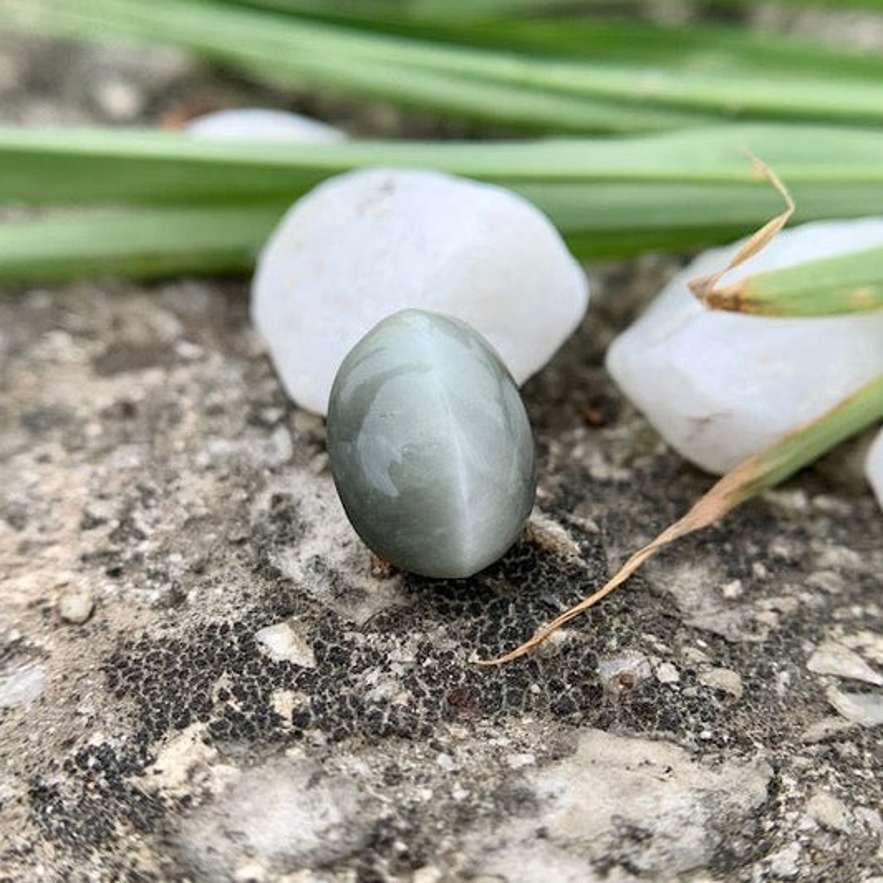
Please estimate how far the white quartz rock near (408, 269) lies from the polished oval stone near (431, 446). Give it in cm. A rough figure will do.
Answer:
2 cm.
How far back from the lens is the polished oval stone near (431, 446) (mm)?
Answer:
99 mm.
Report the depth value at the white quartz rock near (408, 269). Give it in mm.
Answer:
115 mm.
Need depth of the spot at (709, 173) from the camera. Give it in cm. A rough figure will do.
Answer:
12 cm.
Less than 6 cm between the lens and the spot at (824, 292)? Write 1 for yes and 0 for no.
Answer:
0
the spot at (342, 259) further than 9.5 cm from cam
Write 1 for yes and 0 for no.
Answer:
1
